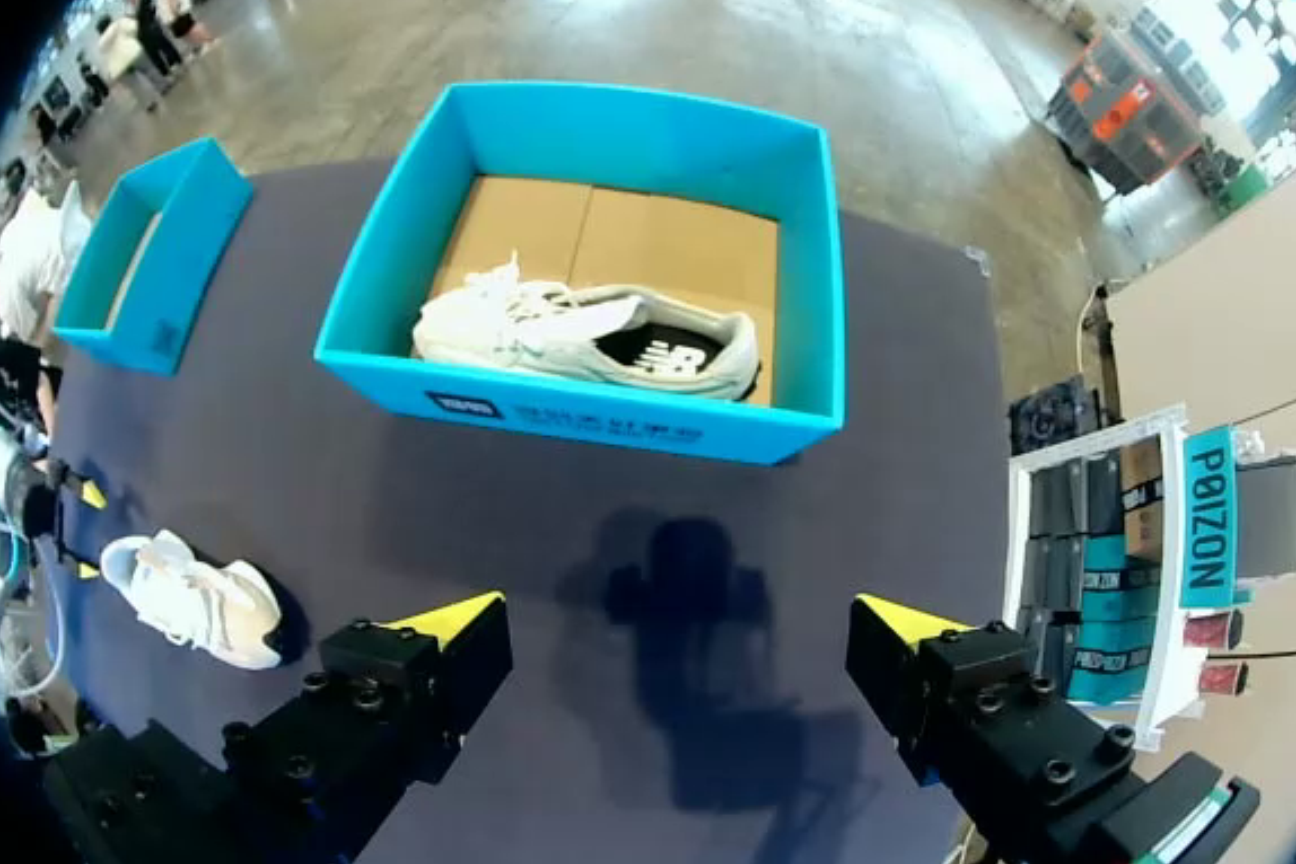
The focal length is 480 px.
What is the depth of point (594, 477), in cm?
40.8
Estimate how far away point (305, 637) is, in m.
0.33
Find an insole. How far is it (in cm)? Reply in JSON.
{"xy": [653, 348], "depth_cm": 39.0}
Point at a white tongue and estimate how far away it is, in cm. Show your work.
Position in the image: (592, 321)
Edge pixels: (523, 335), (641, 312)
Size in pixels = √((641 - 523)² + (335 - 312)²) = 120 px
True size ≈ 8.5 cm
Distance from the camera = focal length × true size / size in pixels = 480 × 8.5 / 120 = 34.0 cm
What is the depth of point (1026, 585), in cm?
112.0
